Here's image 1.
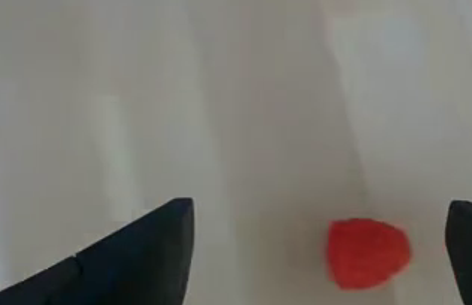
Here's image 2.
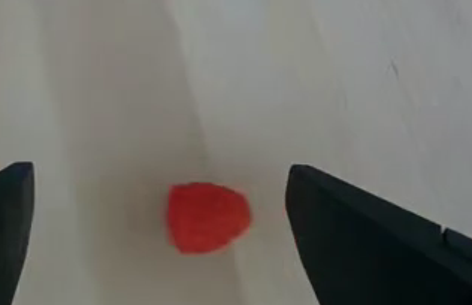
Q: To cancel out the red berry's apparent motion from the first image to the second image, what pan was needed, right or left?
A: left
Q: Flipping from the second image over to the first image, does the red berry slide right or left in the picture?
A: right
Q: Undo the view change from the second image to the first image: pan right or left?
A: right
